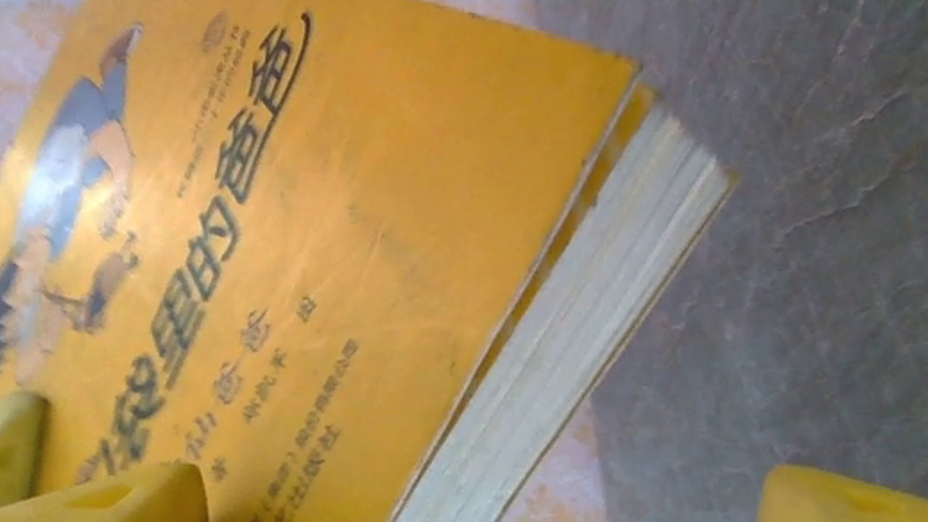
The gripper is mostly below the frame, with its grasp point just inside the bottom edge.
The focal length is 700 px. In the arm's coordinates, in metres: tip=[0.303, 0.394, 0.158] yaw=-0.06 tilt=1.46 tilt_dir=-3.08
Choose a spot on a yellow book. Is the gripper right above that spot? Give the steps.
Yellow book: at (317, 237)
Spot straight below the gripper: (484, 500)
Gap right in the picture: about -0.021 m
Gap up in the picture: about 0.030 m
Picture right, in the arm's axes = (cos(yaw), sin(yaw)) = (cos(-0.06), sin(-0.06)) = (0.998, -0.060)
Picture up, in the arm's axes = (-sin(yaw), cos(yaw)) = (0.060, 0.998)
Move = gap right * picture right + gap up * picture up = -0.021 * (0.998, -0.060) + 0.030 * (0.060, 0.998) = (-0.019, 0.031) m
Goal = tip + move = (0.303, 0.394) + (-0.019, 0.031) = (0.284, 0.425) m
Length of the move = sqrt((-0.019)^2 + 0.031^2) = 0.036 m
Lined up (within 0.02 m)? 0.036 >= 0.02, so no
